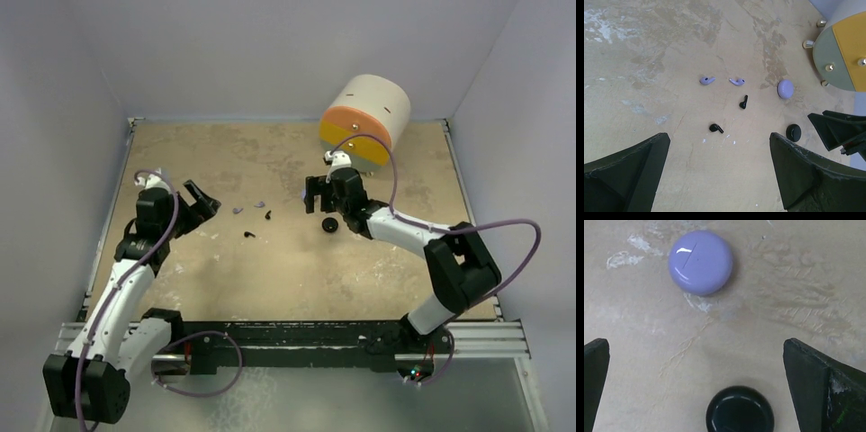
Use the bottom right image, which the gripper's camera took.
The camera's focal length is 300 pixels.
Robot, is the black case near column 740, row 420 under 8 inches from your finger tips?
Yes
